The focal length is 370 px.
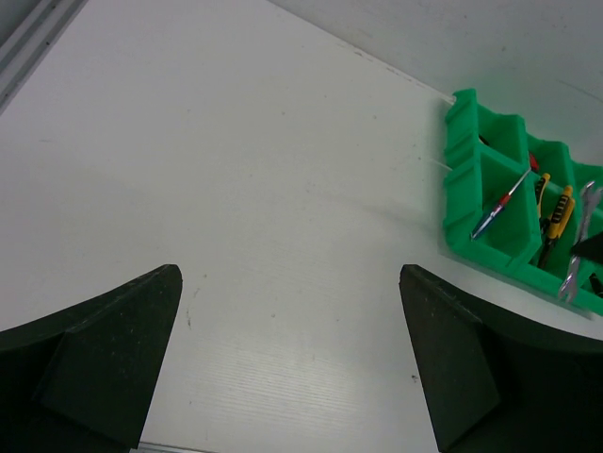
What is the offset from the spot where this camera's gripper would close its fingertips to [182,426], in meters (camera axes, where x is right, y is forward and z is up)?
(-0.112, 0.203, -0.171)

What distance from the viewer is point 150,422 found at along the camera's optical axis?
0.343 m

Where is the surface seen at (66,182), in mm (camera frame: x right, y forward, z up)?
(-260, 398, 53)

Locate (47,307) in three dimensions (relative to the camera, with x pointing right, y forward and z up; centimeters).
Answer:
(-24.4, 34.7, -7.2)

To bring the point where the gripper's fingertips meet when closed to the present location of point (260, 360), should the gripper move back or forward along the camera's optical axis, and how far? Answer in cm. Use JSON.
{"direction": "forward", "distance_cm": 25.6}

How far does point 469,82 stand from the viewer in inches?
28.81

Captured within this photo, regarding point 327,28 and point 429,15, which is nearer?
point 429,15

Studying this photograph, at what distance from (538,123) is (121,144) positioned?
81.8cm

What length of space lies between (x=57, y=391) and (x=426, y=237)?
56.1 centimetres

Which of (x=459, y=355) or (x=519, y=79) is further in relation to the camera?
(x=519, y=79)

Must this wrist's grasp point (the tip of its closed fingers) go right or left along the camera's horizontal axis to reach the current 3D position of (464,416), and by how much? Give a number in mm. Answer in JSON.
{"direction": "right", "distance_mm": 47}

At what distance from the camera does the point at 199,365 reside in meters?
0.379

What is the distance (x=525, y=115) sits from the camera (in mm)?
777

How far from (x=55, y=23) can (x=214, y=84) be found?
217 mm

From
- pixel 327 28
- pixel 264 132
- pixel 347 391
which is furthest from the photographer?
pixel 327 28

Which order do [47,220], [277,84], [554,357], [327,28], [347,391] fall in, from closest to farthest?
[554,357] < [47,220] < [347,391] < [277,84] < [327,28]

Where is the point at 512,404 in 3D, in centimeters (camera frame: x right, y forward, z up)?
(4.1, 7.2, -3.4)

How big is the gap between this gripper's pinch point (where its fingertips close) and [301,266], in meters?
0.323

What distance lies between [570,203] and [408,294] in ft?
2.144

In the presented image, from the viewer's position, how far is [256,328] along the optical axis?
1.369 ft

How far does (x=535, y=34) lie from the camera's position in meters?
0.638

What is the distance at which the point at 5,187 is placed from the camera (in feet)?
1.222

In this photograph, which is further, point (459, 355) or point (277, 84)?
point (277, 84)

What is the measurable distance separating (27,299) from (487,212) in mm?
636

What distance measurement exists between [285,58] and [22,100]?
37.7 centimetres

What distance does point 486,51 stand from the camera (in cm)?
67.4

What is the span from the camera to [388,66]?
0.720 metres
